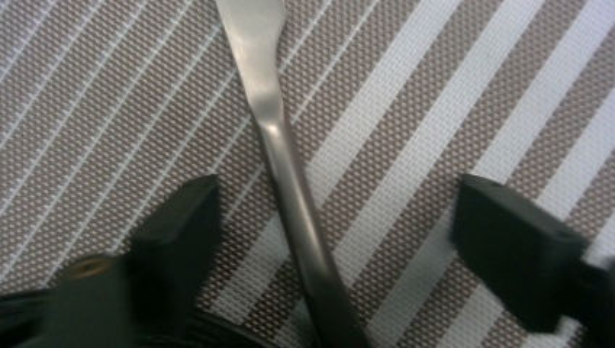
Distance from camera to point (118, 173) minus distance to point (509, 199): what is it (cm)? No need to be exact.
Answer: 3 centimeters behind.
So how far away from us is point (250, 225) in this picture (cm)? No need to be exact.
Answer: I'd estimate 10 centimeters.
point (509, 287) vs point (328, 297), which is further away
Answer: Point (328, 297) is more distant.
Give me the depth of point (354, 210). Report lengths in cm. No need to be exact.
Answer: I'd estimate 10 centimeters.
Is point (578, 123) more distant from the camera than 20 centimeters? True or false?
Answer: False.
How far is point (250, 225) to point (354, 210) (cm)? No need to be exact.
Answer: approx 3 centimeters
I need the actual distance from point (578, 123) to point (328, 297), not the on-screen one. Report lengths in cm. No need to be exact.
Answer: Close to 10 centimeters.
